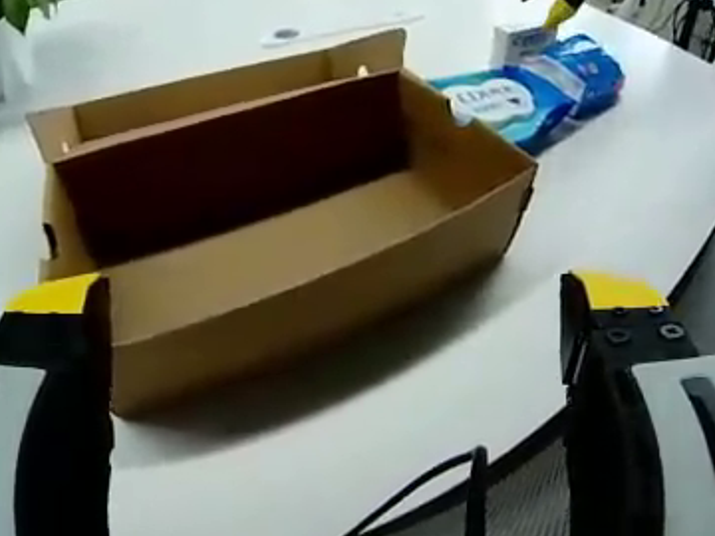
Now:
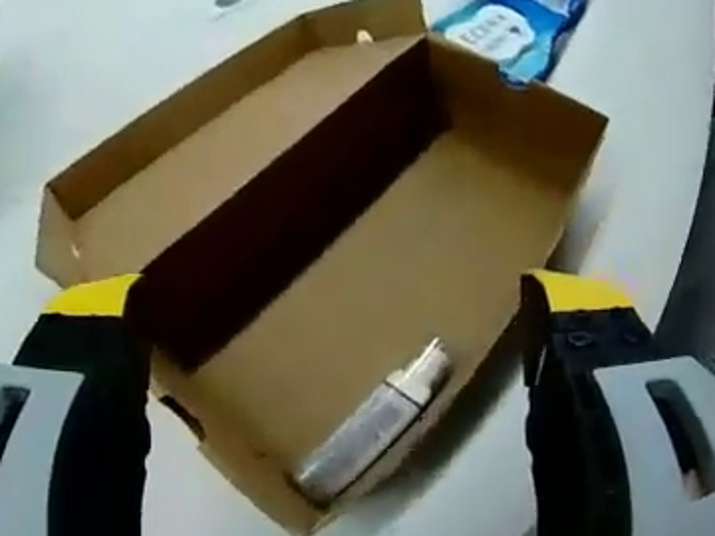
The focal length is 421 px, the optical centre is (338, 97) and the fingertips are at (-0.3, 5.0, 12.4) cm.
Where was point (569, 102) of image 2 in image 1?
[502, 143]
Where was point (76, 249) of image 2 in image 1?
[67, 147]
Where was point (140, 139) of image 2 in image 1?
[155, 101]
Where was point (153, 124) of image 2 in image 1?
[171, 93]
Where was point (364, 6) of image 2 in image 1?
[369, 43]
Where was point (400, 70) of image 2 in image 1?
[366, 91]
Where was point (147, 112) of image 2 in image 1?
[171, 83]
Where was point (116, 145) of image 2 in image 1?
[136, 98]
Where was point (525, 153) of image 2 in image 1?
[457, 188]
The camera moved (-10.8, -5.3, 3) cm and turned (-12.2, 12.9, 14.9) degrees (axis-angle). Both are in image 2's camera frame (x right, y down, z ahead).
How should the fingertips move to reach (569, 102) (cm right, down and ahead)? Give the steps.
In image 1: (502, 143)
Lens distortion: too large to triangulate
Estimated depth: about 24.9 cm
Right of the camera: about 15.2 cm
Down from the camera: about 0.3 cm
From the fingertips = (right, down, depth) - fingertips = (15.2, 0.3, 24.9) - (-0.3, 5.0, 12.4) = (15.5, -4.7, 12.5) cm
Between the fingers? no
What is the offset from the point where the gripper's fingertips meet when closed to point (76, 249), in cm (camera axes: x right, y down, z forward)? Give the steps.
In image 1: (67, 147)
Lens distortion: large, but it has little effect on this depth
Corrected for the turn = (67, 147) rotated by (12.2, -12.9, -14.9) degrees = (-67, 152)
Shift in x = -67 - 76 = -143 px
Pixels from centre = -67 - 338 = -405 px
Depth = (focal length * move right - pixels from centre * move ahead) / shift = (421 * (-10.8) - (-405) * 3) / (-143) = (-4546.8 - (-1215)) / (-143) = -3331.8 / (-143) = 23.3 cm
Right of the camera: about -18.0 cm
Down from the camera: about 10.4 cm
From the fingertips = (right, down, depth) - fingertips = (-18.0, 10.4, 23.3) - (-0.3, 5.0, 12.4) = (-17.7, 5.4, 10.9) cm
Between the fingers? no
